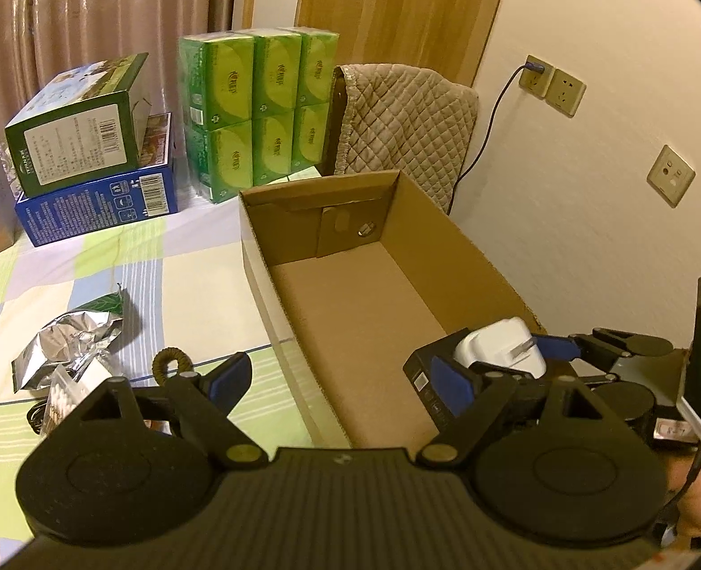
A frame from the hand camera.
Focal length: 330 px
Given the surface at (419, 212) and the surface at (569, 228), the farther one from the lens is the surface at (569, 228).
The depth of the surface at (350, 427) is 12.7 in.
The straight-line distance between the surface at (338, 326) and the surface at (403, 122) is 20.5 in.
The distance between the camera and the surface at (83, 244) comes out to 15.4 in.
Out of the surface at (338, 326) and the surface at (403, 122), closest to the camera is the surface at (338, 326).
